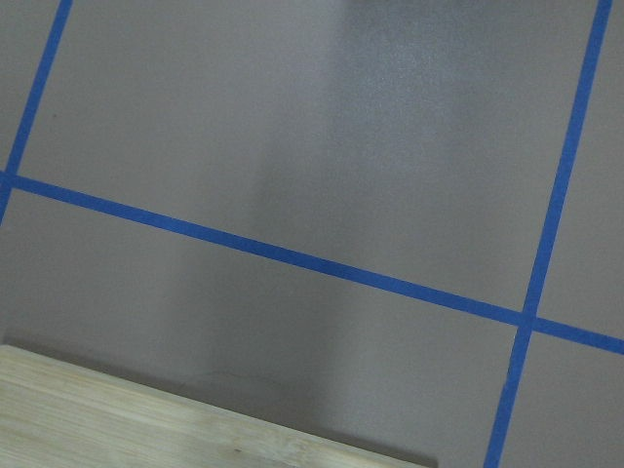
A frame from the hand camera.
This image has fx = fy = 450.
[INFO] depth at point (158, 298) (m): 0.333
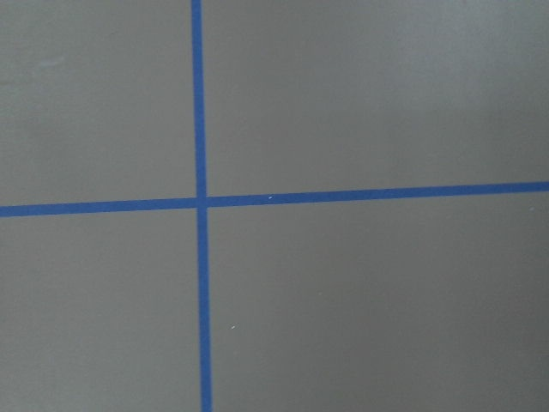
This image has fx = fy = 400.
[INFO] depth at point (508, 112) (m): 0.398
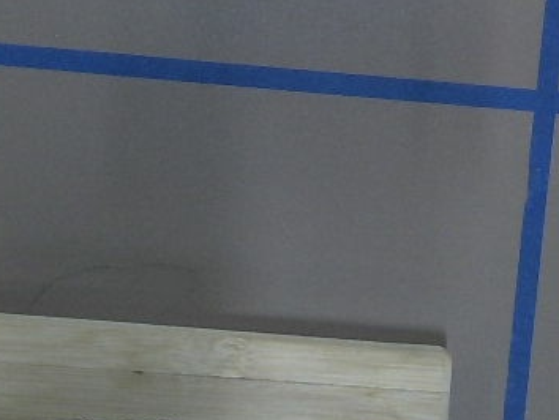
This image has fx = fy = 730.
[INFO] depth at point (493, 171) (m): 0.336
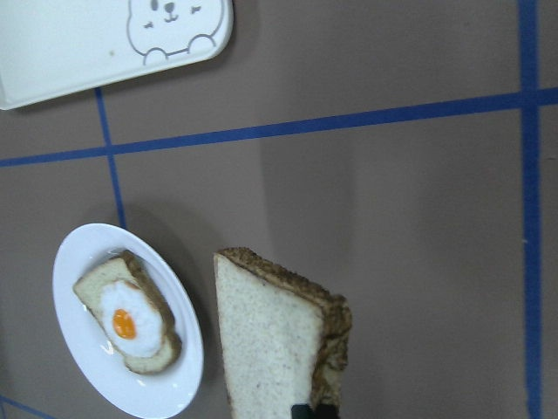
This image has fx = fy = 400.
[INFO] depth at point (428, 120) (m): 0.281
